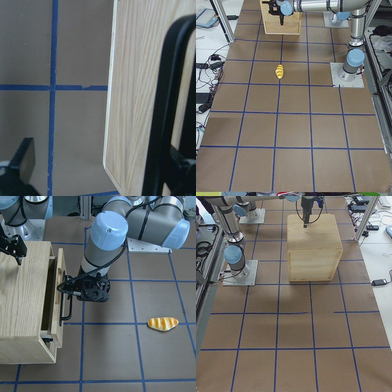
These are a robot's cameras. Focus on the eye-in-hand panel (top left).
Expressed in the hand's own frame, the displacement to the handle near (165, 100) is 1 in right, 2 in up and 2 in back.
